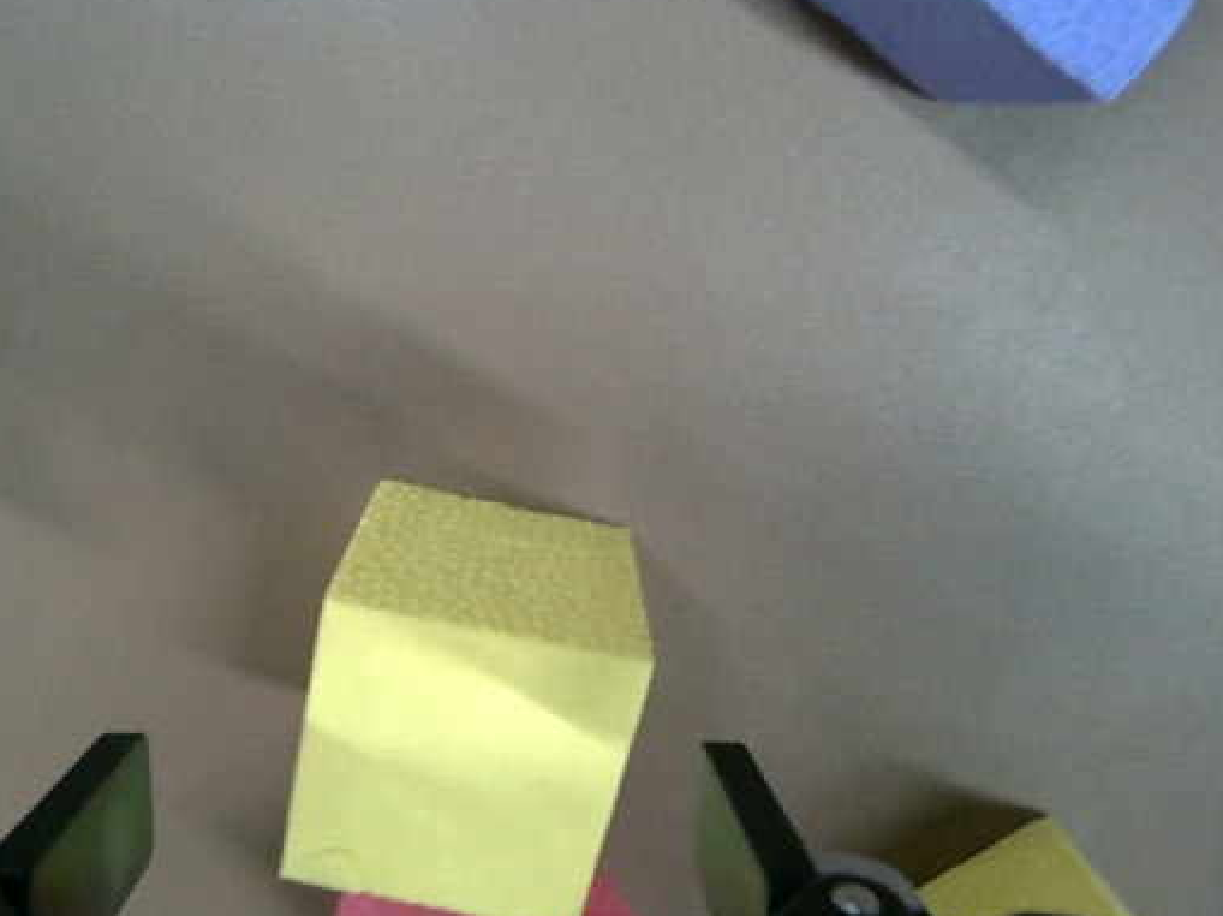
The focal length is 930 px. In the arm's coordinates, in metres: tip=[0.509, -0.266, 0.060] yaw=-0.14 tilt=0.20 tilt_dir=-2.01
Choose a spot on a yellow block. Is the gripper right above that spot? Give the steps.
Yellow block: pixel (484, 643)
Going straight down, the gripper lands at: (429, 762)
Offset right in the image ≈ 0.011 m
Offset up in the image ≈ 0.024 m
Image right, in the arm's axes = (cos(yaw), sin(yaw)) = (cos(-0.14), sin(-0.14)) = (0.990, -0.140)
Image up, in the arm's axes = (-sin(yaw), cos(yaw)) = (0.140, 0.990)
Move = offset right × image right + offset up × image up = 0.011 × (0.990, -0.140) + 0.024 × (0.140, 0.990) = (0.014, 0.022) m
Goal = tip + move = (0.509, -0.266) + (0.014, 0.022) = (0.523, -0.244) m
Distance to move = √(0.014² + 0.022²) = 0.026 m
Lined up (within 0.02 m)? 0.026 ≥ 0.02, so no
